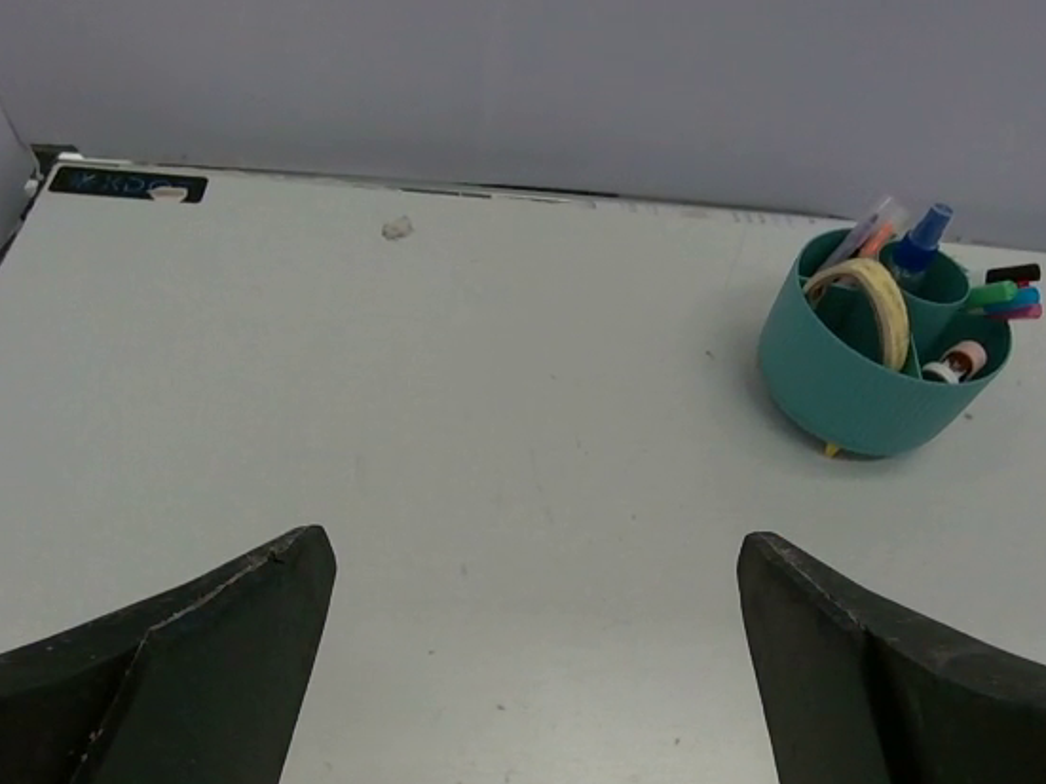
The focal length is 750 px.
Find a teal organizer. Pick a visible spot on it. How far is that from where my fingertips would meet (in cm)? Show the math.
Where the fingertips would meet: pixel (532, 546), depth ≈ 14.9 cm
Teal organizer: pixel (828, 380), depth ≈ 47.3 cm
Forward = object depth − fingertip depth = 47.3 − 14.9 = 32.4 cm
Right of the fingertips ≈ 17.7 cm
Down from the fingertips ≈ -6.9 cm
Straight-line distance = √(forward² + right² + down²) = √(32.4² + 17.7² + (-6.9)²) = 37.6 cm
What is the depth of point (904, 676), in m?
0.078
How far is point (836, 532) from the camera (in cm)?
48.7
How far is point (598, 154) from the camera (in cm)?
67.2
